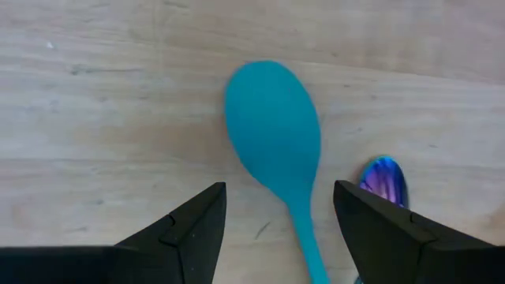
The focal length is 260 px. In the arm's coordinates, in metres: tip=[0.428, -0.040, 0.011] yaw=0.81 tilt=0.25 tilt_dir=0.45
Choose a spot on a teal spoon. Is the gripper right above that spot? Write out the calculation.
Teal spoon: pixel (274, 142)
Where the gripper would land: (272, 178)
Offset right in the picture ≈ 0.001 m
Offset up in the picture ≈ 0.018 m
Picture right, in the arm's axes = (cos(yaw), sin(yaw)) = (cos(0.81), sin(0.81)) = (0.689, 0.724)
Picture up, in the arm's axes = (-sin(yaw), cos(yaw)) = (-0.724, 0.689)
Move = offset right × picture right + offset up × picture up = 0.001 × (0.689, 0.724) + 0.018 × (-0.724, 0.689) = (-0.012, 0.013) m
Target = tip + move = (0.428, -0.040) + (-0.012, 0.013) = (0.416, -0.027) m
Distance to move = √((-0.012)² + 0.013²) = 0.018 m
Lined up (within 0.02 m)? 0.018 < 0.02, so yes
